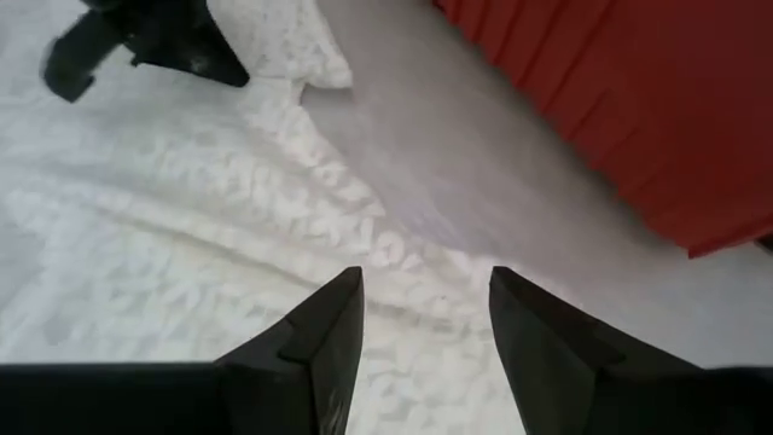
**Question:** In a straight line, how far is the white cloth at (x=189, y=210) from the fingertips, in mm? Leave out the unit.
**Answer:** 259

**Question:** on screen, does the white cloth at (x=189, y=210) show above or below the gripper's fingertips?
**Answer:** above

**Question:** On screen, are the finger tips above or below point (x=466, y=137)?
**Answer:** below

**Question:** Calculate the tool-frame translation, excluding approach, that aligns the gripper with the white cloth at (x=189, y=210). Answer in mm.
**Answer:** 167 to the left and 46 down

